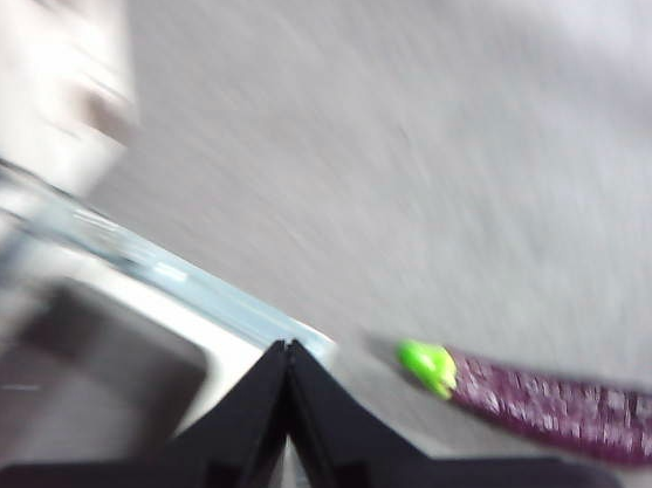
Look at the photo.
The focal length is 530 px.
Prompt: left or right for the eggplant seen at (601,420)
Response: right

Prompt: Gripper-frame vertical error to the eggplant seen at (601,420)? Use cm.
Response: down by 11.3 centimeters

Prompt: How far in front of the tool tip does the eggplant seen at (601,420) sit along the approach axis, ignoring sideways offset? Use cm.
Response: around 13.0 centimeters

